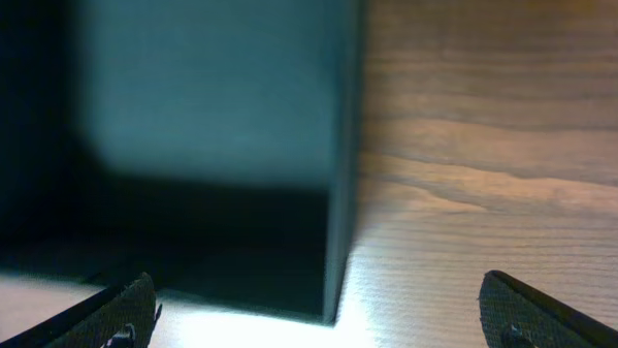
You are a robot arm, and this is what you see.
The spot at (x=95, y=171) vs the spot at (x=588, y=259), which is nearer the lens?
1: the spot at (x=95, y=171)
2: the spot at (x=588, y=259)
-> 2: the spot at (x=588, y=259)
Need depth of the spot at (x=85, y=73) from the camera.
1: 10.6cm
2: 5.2cm
3: 21.8cm
-> 3: 21.8cm
Tell me the distance between the camera and the spot at (x=528, y=225).
1: 8.3cm
2: 40.3cm
3: 3.8cm
4: 18.3cm
-> 4: 18.3cm
Checking: how far is the spot at (x=300, y=48) from my camera right now?
1: 9.1cm
2: 40.3cm
3: 19.2cm
4: 4.3cm
-> 3: 19.2cm
Work out how far the spot at (x=11, y=88) is from the camera's viewpoint.
1: 31.0cm
2: 18.6cm
-> 2: 18.6cm
Give me the depth of the spot at (x=25, y=87).
1: 72.9cm
2: 19.3cm
3: 37.5cm
4: 141.8cm
-> 2: 19.3cm
